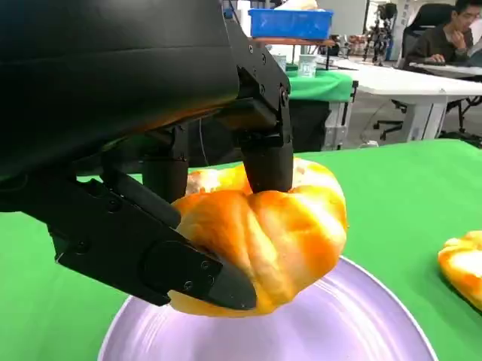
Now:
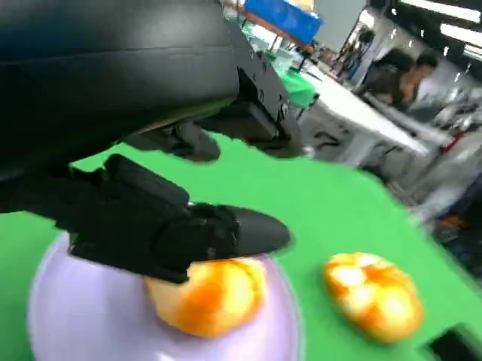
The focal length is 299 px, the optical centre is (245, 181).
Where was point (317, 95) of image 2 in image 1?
[355, 82]
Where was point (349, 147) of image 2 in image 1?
[414, 122]
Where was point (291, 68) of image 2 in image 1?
[318, 69]
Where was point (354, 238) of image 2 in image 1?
[462, 213]
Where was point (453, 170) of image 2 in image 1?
out of view
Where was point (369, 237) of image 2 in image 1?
out of view
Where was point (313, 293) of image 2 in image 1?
[436, 296]
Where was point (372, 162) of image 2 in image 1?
[448, 130]
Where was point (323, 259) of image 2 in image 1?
[432, 250]
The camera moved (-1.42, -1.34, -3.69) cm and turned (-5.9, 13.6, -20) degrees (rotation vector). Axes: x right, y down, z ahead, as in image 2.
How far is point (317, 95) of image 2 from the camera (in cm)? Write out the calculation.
Same point in image 1: (355, 82)
Lens distortion: small
Without the rotation = (355, 82) rotated by (5.9, -13.6, 20) degrees = (314, 86)
Shift in y = 86 − 95 = -9 px, too small to triangulate
Estimated depth ≈ 92.0 cm
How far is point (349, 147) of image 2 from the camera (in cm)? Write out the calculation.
Same point in image 1: (414, 122)
Lens distortion: small
Without the rotation = (414, 122) rotated by (5.9, -13.6, 20) degrees = (347, 143)
Shift in y = 143 − 147 = -4 px, too small to triangulate
Estimated depth ≈ 120.5 cm
